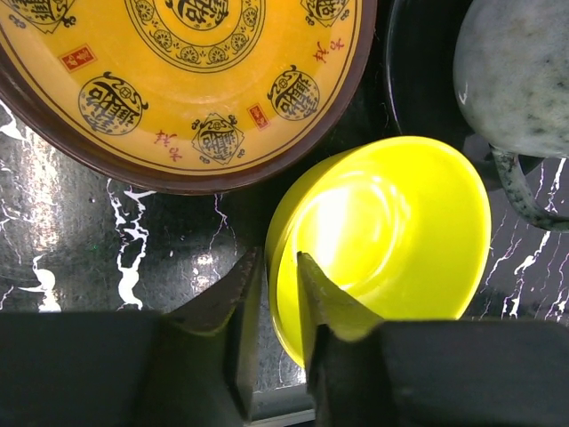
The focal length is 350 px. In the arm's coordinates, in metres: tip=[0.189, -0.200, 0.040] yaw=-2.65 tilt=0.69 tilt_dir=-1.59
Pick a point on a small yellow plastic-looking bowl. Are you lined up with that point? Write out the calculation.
Small yellow plastic-looking bowl: at (389, 215)
Spot straight below the gripper: (258, 238)
Offset right in the picture: about 0.073 m
Offset up in the picture: about 0.009 m
Picture right, in the arm's axes = (cos(yaw), sin(yaw)) = (cos(-2.65), sin(-2.65)) = (-0.882, -0.472)
Picture up, in the arm's axes = (-sin(yaw), cos(yaw)) = (0.472, -0.882)
Move = offset right * picture right + offset up * picture up = 0.073 * (-0.882, -0.472) + 0.009 * (0.472, -0.882) = (-0.060, -0.042) m
Goal = tip + move = (0.189, -0.200) + (-0.060, -0.042) = (0.129, -0.242) m
Length of the move = sqrt((-0.060)^2 + (-0.042)^2) = 0.073 m
Lined up (within 0.02 m)? 0.073 >= 0.02, so no
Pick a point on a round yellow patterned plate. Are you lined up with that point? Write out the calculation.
Round yellow patterned plate: at (188, 97)
Spot straight below the gripper: (258, 238)
Offset right in the picture: about -0.031 m
Offset up in the picture: about 0.067 m
Picture right, in the arm's axes = (cos(yaw), sin(yaw)) = (cos(-2.65), sin(-2.65)) = (-0.882, -0.472)
Picture up, in the arm's axes = (-sin(yaw), cos(yaw)) = (0.472, -0.882)
Move = offset right * picture right + offset up * picture up = -0.031 * (-0.882, -0.472) + 0.067 * (0.472, -0.882) = (0.059, -0.044) m
Goal = tip + move = (0.189, -0.200) + (0.059, -0.044) = (0.248, -0.244) m
Length of the move = sqrt(0.059^2 + (-0.044)^2) = 0.074 m
Lined up (within 0.02 m)? 0.074 >= 0.02, so no
